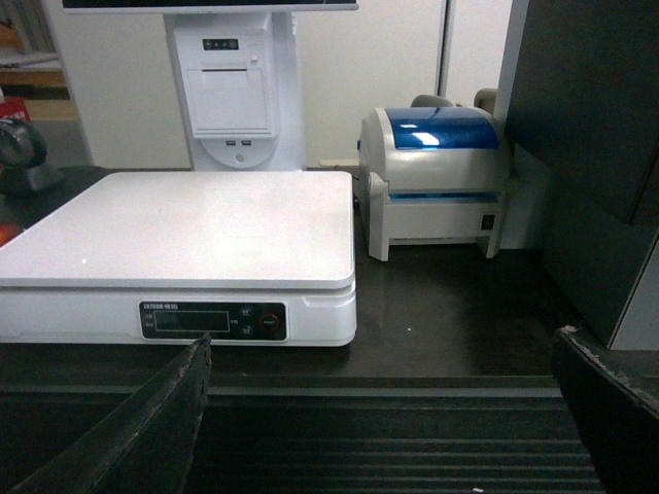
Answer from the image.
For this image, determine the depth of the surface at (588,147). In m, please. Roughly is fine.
0.33
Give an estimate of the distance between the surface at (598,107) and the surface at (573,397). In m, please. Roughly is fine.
0.31
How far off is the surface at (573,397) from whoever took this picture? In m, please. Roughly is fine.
0.09
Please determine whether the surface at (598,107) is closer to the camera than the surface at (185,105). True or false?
true
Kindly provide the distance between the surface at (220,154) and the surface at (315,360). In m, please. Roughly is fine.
0.40
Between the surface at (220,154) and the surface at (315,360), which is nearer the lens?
surface at (315,360)
